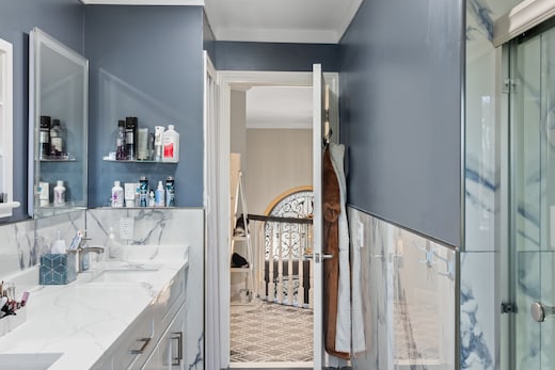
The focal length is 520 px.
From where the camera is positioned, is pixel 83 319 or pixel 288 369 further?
pixel 288 369

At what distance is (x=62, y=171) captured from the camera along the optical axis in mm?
2669

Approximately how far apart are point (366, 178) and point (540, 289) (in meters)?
1.45

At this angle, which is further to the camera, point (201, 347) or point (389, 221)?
point (201, 347)

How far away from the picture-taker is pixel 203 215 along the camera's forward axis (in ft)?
10.1

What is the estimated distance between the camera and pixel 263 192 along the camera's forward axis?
10.1 metres

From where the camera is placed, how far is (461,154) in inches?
59.0

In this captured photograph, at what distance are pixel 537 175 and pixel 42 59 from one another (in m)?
2.12

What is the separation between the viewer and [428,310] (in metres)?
1.75

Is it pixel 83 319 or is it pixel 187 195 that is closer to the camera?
pixel 83 319

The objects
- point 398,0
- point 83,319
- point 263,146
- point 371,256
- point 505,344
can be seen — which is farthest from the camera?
point 263,146

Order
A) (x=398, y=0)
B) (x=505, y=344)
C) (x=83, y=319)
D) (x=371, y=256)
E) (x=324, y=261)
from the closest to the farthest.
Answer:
(x=505, y=344)
(x=83, y=319)
(x=398, y=0)
(x=371, y=256)
(x=324, y=261)

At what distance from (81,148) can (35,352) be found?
167 cm

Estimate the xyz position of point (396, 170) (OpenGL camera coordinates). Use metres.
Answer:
(0.50, 0.06, -2.20)

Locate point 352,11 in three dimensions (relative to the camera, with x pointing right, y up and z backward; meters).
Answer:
(0.46, 1.05, -3.20)

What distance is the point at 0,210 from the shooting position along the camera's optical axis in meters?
2.08

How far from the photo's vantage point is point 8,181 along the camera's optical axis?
2.16 metres

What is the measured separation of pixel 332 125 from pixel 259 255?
2.55 metres

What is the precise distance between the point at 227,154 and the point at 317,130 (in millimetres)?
915

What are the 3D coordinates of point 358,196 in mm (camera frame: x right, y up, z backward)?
(480, -70, -3108)

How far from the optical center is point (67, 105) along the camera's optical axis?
107 inches

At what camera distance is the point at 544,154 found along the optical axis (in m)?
1.44

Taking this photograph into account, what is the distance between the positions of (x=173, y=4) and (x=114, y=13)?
13.5 inches
